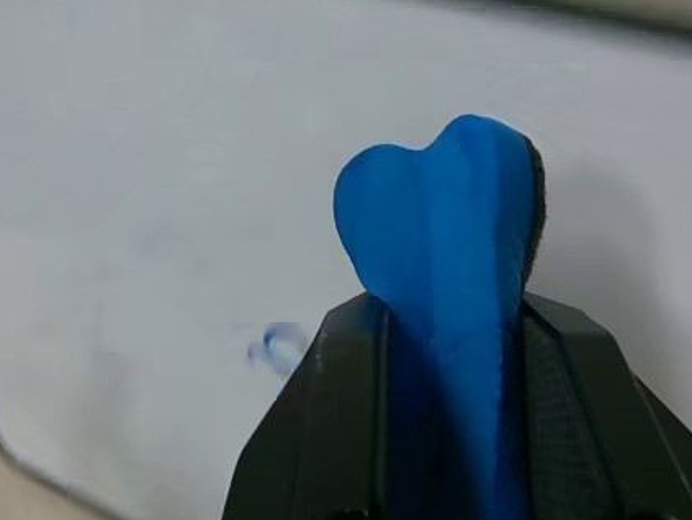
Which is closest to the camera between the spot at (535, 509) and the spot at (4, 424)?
spot at (535, 509)
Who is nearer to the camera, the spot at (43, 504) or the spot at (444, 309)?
spot at (444, 309)
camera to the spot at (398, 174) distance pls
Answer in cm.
9.3
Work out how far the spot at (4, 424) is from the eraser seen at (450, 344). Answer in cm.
29.3
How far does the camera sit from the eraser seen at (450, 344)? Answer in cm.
8.4
